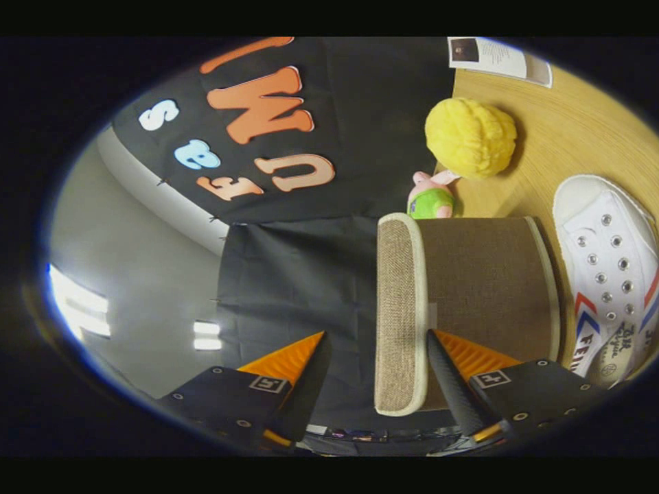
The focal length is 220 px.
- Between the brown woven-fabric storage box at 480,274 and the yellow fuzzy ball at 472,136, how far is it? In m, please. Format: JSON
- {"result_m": 0.193}
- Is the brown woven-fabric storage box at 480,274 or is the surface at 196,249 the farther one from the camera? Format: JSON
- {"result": "surface at 196,249"}
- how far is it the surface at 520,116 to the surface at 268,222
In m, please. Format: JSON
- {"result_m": 1.306}
